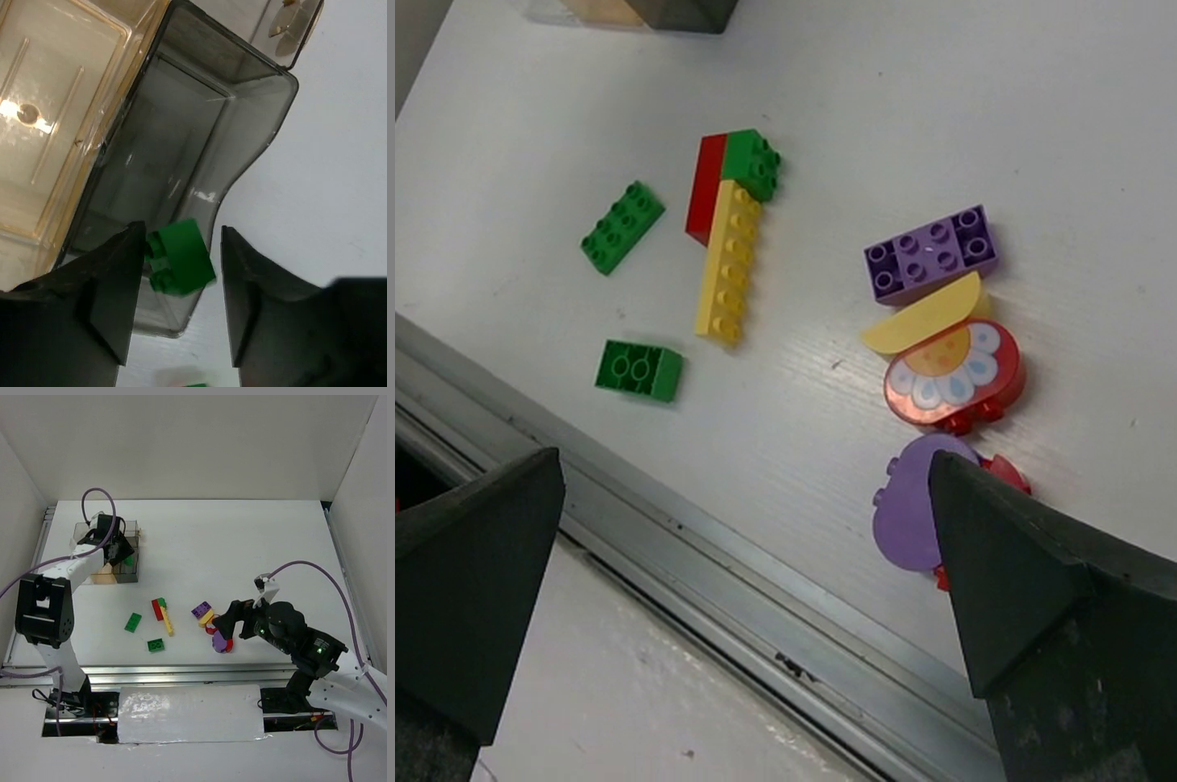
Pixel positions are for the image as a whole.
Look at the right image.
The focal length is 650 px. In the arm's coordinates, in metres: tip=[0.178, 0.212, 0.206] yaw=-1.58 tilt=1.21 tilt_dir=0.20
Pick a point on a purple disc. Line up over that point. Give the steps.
Purple disc: at (915, 506)
Where the gripper would land: (949, 520)
Error right in the picture ~ -0.007 m
Error up in the picture ~ 0.004 m
Picture right, in the arm's axes = (cos(yaw), sin(yaw)) = (cos(-1.58), sin(-1.58)) = (-0.009, -1.000)
Picture up, in the arm's axes = (-sin(yaw), cos(yaw)) = (1.000, -0.009)
Move = error right * picture right + error up * picture up = -0.007 * (-0.009, -1.000) + 0.004 * (1.000, -0.009) = (0.004, 0.007) m
Goal = tip + move = (0.178, 0.212) + (0.004, 0.007) = (0.182, 0.219) m
Length of the move = sqrt(0.004**2 + 0.007**2) = 0.008 m
Already lined up (within 0.02 m)? 0.008 < 0.02, so yes
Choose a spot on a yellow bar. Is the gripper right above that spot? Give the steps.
Yellow bar: at (726, 264)
Where the gripper would land: (949, 520)
Error right in the picture ~ -0.110 m
Error up in the picture ~ 0.147 m
Picture right, in the arm's axes = (cos(yaw), sin(yaw)) = (cos(-1.58), sin(-1.58)) = (-0.009, -1.000)
Picture up, in the arm's axes = (-sin(yaw), cos(yaw)) = (1.000, -0.009)
Move = error right * picture right + error up * picture up = -0.110 * (-0.009, -1.000) + 0.147 * (1.000, -0.009) = (0.148, 0.109) m
Goal = tip + move = (0.178, 0.212) + (0.148, 0.109) = (0.326, 0.321) m
Length of the move = sqrt(0.148**2 + 0.109**2) = 0.184 m
Lined up (within 0.02 m)? 0.184 >= 0.02, so no
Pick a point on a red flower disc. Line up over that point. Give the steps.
Red flower disc: at (954, 373)
Where the gripper would land: (949, 520)
Error right in the picture ~ 0.015 m
Error up in the picture ~ 0.063 m
Picture right, in the arm's axes = (cos(yaw), sin(yaw)) = (cos(-1.58), sin(-1.58)) = (-0.009, -1.000)
Picture up, in the arm's axes = (-sin(yaw), cos(yaw)) = (1.000, -0.009)
Move = error right * picture right + error up * picture up = 0.015 * (-0.009, -1.000) + 0.063 * (1.000, -0.009) = (0.063, -0.016) m
Goal = tip + move = (0.178, 0.212) + (0.063, -0.016) = (0.241, 0.196) m
Length of the move = sqrt(0.063**2 + (-0.016)**2) = 0.065 m
Already lined up (within 0.02 m)? 0.065 >= 0.02, so no
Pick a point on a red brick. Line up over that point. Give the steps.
Red brick: at (707, 188)
Where the gripper would land: (949, 520)
Error right in the picture ~ -0.121 m
Error up in the picture ~ 0.197 m
Picture right, in the arm's axes = (cos(yaw), sin(yaw)) = (cos(-1.58), sin(-1.58)) = (-0.009, -1.000)
Picture up, in the arm's axes = (-sin(yaw), cos(yaw)) = (1.000, -0.009)
Move = error right * picture right + error up * picture up = -0.121 * (-0.009, -1.000) + 0.197 * (1.000, -0.009) = (0.198, 0.119) m
Goal = tip + move = (0.178, 0.212) + (0.198, 0.119) = (0.376, 0.331) m
Length of the move = sqrt(0.198**2 + 0.119**2) = 0.231 m
Already lined up (within 0.02 m)? 0.231 >= 0.02, so no
